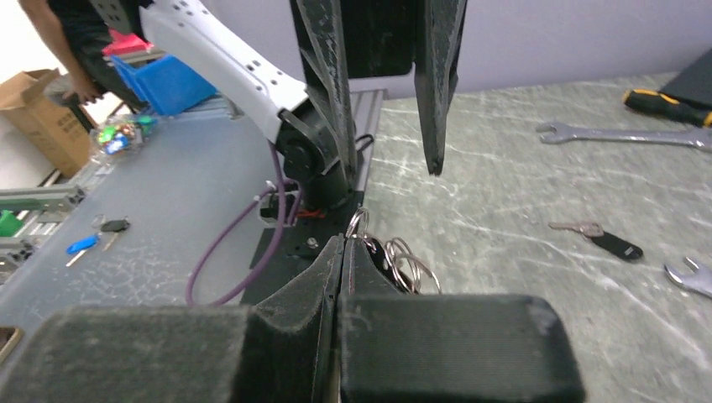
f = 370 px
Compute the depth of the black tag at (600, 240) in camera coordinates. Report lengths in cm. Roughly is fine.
38cm
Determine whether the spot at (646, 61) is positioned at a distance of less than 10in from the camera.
No
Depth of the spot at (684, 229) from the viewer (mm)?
376mm
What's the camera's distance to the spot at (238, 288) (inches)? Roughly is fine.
16in
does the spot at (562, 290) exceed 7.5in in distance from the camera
Yes
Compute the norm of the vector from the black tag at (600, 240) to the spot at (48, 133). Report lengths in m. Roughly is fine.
2.73m
